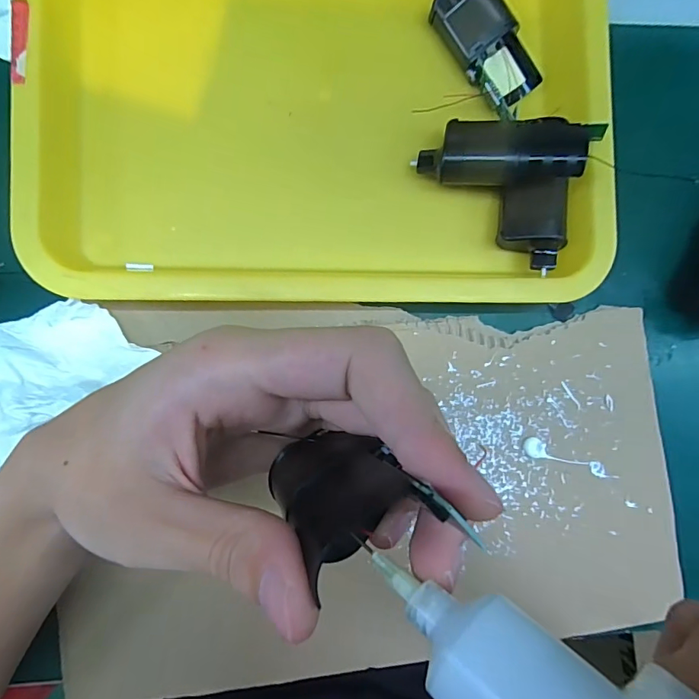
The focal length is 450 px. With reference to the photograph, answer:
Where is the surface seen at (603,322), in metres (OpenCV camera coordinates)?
(0.160, -0.016, 0.304)

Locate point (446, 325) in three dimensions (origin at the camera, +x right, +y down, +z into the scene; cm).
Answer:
(5.8, -1.4, 28.5)

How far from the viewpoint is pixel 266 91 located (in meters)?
0.277

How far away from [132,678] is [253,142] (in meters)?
0.320

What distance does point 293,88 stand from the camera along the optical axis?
28.0 centimetres

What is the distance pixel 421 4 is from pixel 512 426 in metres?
0.263

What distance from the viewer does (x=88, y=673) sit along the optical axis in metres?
0.231

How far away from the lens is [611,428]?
29.7cm

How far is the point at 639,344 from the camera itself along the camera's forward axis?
308mm

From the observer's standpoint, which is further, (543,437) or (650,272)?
(650,272)

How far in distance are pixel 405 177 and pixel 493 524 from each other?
222 mm

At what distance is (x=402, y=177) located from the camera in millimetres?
297

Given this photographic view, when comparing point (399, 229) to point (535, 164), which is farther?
point (399, 229)

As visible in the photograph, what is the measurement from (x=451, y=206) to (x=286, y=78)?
0.127 metres

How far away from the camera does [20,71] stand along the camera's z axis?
8.90 inches

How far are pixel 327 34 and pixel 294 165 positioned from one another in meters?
0.076

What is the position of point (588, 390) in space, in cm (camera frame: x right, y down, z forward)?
(14.9, 2.7, 29.7)

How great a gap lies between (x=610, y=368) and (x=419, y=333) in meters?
0.126

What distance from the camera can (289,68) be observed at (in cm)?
27.8

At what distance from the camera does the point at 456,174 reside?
0.914 ft

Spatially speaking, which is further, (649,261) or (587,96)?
(649,261)
